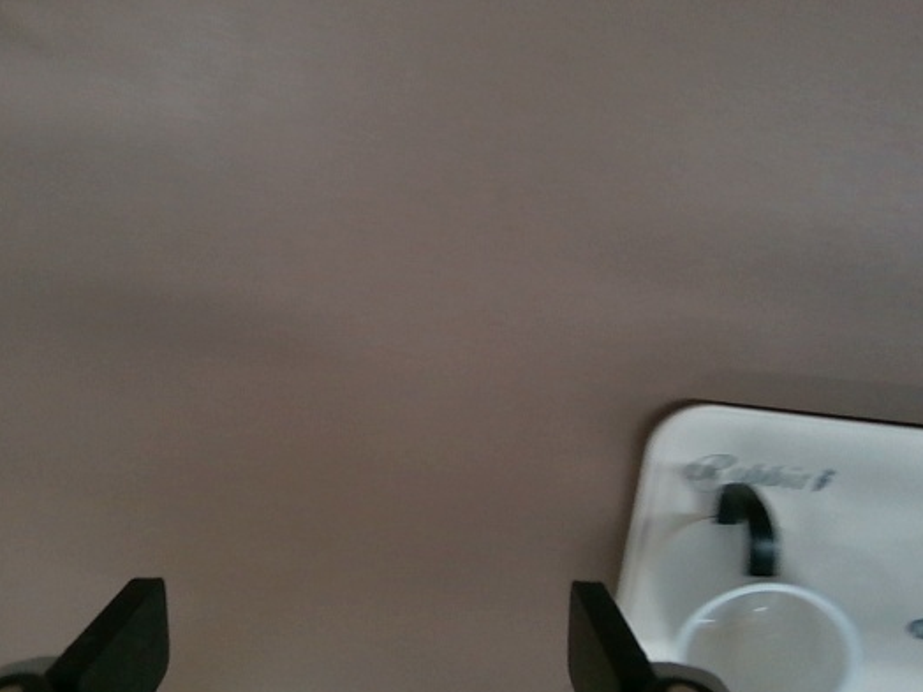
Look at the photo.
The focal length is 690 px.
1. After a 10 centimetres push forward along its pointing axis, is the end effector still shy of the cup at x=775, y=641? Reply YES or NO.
YES.
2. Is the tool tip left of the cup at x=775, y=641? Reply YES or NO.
YES.
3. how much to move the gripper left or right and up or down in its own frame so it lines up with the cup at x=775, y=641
23.3 centimetres to the right, 13.2 centimetres down.
